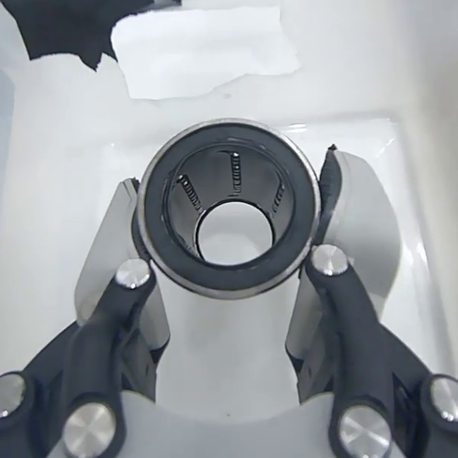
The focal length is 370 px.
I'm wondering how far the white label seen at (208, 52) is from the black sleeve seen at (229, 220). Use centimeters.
8.8 centimeters.

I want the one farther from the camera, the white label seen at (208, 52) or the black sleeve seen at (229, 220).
The black sleeve.

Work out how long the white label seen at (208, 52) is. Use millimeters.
67 millimeters.

